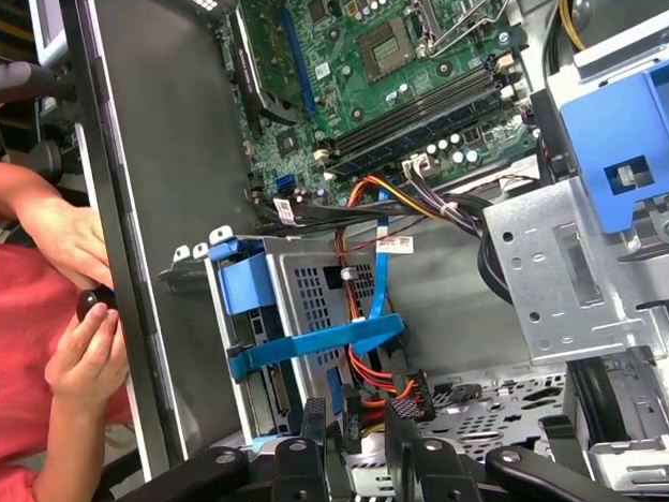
A string stretched from the point at <179, 60> to the point at <221, 104> would measure two inches.
A straight line from the point at <60, 126> to the point at <216, 167> would be seventy-seven inches long.
From the point at <69, 288> to the point at <478, 415> it is twenty-seven inches.
The point at <221, 104> appears at a camera distance of sixteen inches.
The point at <60, 126> is more remote from the camera than the point at <179, 60> by sixty inches.
In this image, the depth of the point at <39, 279> is roughly twenty-six inches.
The point at <69, 288> has a depth from the camera of twenty-seven inches.
